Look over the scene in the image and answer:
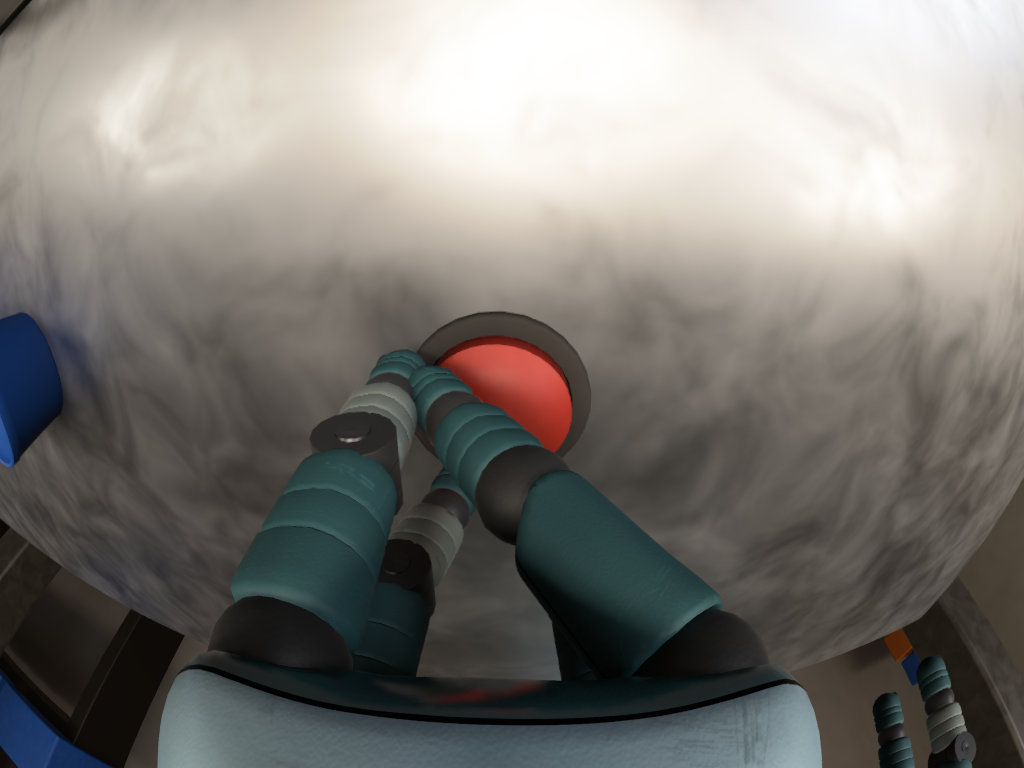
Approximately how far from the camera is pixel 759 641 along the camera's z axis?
37mm

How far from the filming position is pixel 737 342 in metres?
0.14

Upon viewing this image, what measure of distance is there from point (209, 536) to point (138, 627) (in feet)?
7.43

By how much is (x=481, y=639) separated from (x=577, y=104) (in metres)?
0.28

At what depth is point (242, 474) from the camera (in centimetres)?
17.0

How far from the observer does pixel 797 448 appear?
0.16m

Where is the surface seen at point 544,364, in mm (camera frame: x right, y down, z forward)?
(10, -6, 131)

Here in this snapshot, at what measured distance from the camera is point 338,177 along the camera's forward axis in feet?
0.37

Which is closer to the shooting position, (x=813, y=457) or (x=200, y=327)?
(x=200, y=327)

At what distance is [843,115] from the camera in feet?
0.31

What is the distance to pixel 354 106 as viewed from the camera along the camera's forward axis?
10.3 cm

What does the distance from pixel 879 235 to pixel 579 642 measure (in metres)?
0.18

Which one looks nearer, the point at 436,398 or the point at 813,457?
the point at 436,398

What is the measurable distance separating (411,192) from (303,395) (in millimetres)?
89

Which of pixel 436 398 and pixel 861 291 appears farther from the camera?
pixel 861 291

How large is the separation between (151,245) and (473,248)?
140 millimetres

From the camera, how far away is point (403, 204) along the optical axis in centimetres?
11.8

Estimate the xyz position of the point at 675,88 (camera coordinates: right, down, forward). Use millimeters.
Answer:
(51, -92, 99)

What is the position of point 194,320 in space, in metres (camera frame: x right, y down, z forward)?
(-0.132, -0.026, 0.134)

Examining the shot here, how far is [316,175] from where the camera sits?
0.369ft

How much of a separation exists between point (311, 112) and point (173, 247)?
8.1cm
